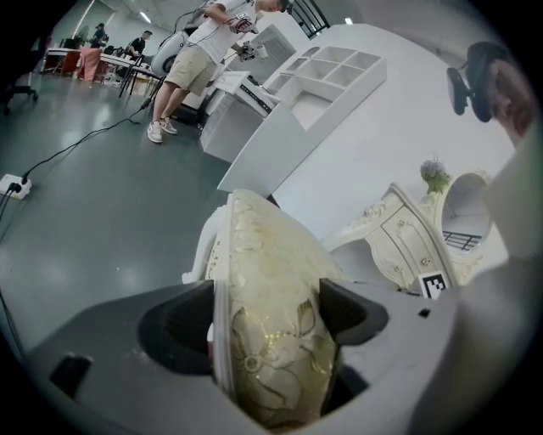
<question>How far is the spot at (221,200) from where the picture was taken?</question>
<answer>Roughly 88.9 centimeters.</answer>
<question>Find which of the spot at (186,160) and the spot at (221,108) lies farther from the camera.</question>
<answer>The spot at (221,108).</answer>
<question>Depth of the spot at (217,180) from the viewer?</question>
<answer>Roughly 102.4 centimeters.</answer>
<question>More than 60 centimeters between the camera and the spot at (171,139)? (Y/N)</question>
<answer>Y.</answer>
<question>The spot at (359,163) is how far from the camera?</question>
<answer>Roughly 84.7 centimeters.</answer>
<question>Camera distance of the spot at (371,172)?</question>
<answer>Roughly 78.7 centimeters.</answer>
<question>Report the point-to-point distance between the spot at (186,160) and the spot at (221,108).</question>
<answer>Roughly 73.9 centimeters.</answer>
